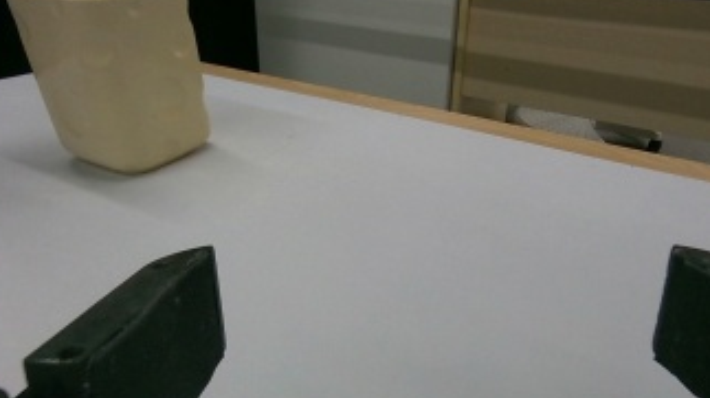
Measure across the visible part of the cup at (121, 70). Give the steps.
True size ≈ 9.7 cm
Endpoints: (41, 88), (196, 55)
Size in the image = √((196 - 41)² + (88 - 55)²) = 158 px
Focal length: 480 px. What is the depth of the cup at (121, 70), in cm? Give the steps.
Distance from the camera = focal length · true size / size in the image = 480 · 9.7 / 158 = 29.5 cm
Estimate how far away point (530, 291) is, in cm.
23.1
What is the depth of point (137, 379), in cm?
6.6
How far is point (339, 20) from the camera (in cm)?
153.4
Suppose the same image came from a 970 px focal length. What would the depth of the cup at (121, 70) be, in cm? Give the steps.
Distance from the camera = focal length · true size / size in the image = 970 · 9.7 / 158 = 59.6 cm
